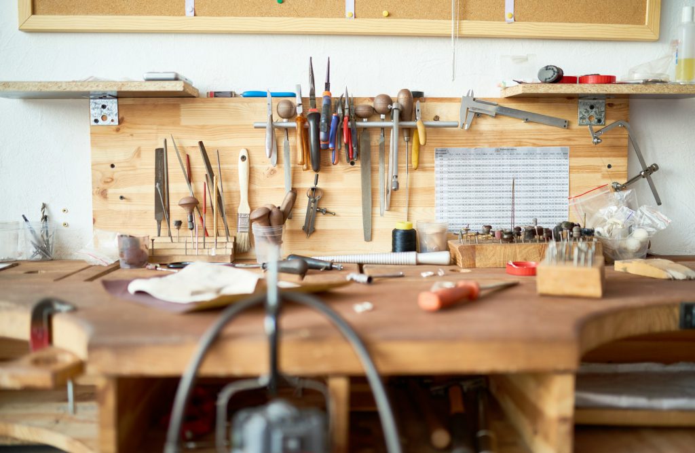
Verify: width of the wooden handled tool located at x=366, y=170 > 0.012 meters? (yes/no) Yes.
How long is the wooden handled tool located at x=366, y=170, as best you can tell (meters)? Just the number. 0.32
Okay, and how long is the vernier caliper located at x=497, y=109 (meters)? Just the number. 0.25
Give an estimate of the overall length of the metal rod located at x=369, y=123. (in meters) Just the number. 0.47
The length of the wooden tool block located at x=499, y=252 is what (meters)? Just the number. 0.31
